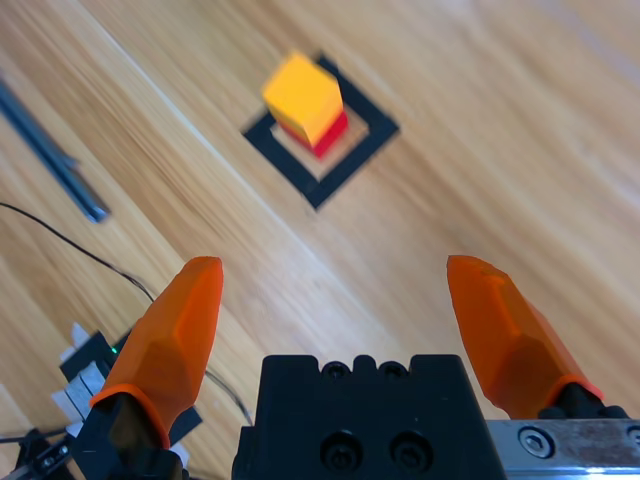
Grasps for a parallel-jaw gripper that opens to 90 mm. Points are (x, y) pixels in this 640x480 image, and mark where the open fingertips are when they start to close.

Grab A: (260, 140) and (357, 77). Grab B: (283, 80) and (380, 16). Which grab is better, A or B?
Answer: A

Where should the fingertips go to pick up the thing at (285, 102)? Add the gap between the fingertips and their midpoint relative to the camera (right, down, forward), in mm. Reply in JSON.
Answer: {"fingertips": [[277, 148], [340, 67]], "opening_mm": 78, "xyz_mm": [-9, -108, 302]}

